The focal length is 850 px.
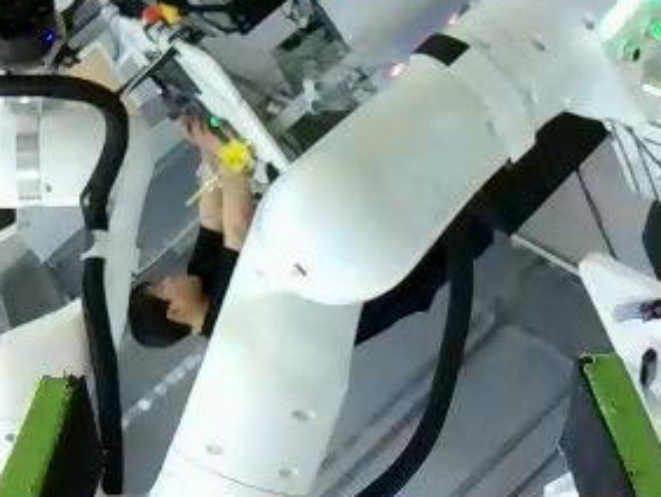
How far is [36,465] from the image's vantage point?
11.8cm

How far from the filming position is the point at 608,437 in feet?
0.391

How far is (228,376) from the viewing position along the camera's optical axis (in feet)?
1.909

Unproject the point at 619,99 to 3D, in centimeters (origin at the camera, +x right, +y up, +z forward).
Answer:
(21.8, 10.8, 61.1)

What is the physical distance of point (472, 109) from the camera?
572mm

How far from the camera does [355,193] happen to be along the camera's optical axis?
21.66 inches

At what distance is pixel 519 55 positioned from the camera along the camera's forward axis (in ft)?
1.880

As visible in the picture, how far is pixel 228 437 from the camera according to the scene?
1.893ft

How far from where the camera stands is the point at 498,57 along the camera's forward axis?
0.575 m

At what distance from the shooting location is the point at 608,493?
11.8cm
